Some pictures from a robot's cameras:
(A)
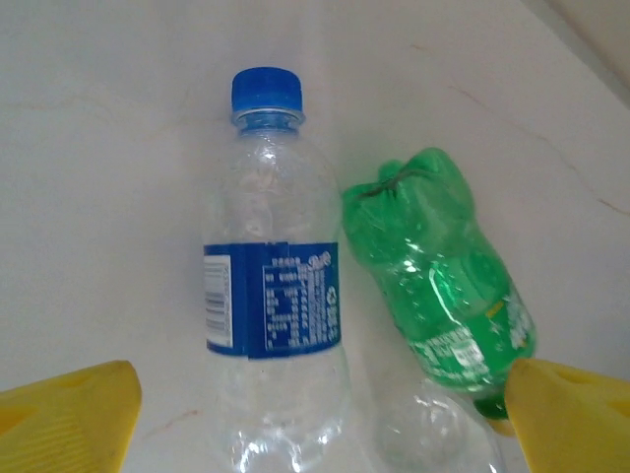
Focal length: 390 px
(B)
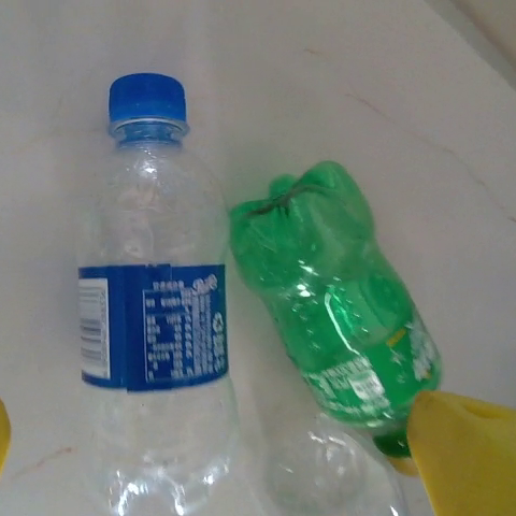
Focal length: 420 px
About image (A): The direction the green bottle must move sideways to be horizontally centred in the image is left.
